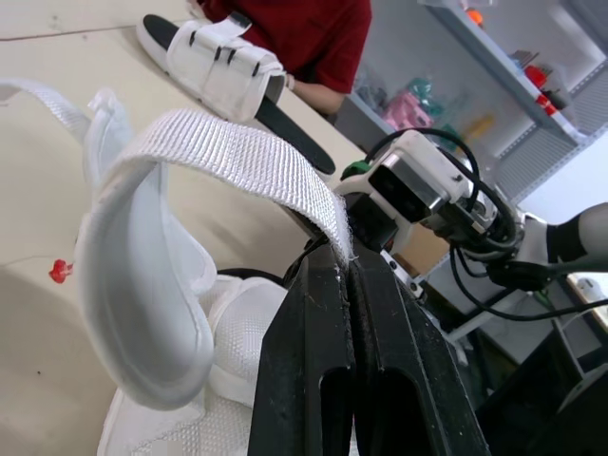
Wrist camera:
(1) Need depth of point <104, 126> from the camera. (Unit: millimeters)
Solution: 104
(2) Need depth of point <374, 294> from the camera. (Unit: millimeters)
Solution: 69
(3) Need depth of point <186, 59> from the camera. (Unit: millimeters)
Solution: 365
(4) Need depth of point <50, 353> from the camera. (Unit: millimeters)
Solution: 146
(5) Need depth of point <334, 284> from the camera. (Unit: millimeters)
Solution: 71
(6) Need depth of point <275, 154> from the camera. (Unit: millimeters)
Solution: 79
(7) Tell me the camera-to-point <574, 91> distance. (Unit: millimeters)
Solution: 1444
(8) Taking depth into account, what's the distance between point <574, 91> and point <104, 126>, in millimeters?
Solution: 1818
